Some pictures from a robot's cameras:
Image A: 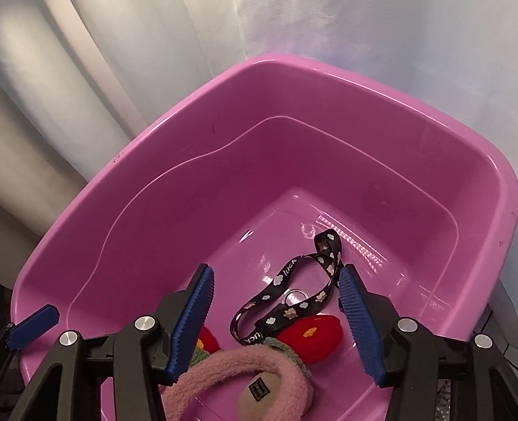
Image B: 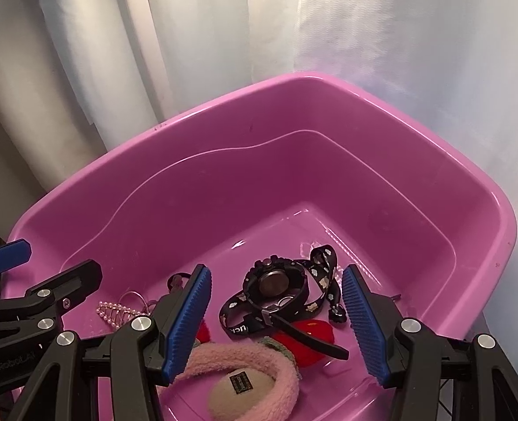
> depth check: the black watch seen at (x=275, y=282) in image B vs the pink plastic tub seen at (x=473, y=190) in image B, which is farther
The black watch is deeper.
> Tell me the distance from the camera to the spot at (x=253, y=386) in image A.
Roughly 217 mm.
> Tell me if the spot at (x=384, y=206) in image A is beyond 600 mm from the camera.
no
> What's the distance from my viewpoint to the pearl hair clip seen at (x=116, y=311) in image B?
I'd estimate 256 mm.
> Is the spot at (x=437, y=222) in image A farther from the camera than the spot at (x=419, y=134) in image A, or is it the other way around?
It's the spot at (x=437, y=222) in image A.
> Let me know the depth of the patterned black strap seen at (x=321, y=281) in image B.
Somewhere near 299 mm.
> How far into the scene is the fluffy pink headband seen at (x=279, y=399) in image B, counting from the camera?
I'd say 151 mm.
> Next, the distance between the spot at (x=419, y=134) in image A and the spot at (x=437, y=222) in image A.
About 77 mm apart.
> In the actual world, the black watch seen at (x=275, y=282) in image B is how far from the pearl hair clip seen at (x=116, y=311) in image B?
About 181 mm, straight-line.
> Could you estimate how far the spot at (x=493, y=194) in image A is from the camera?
I'd say 108 mm.
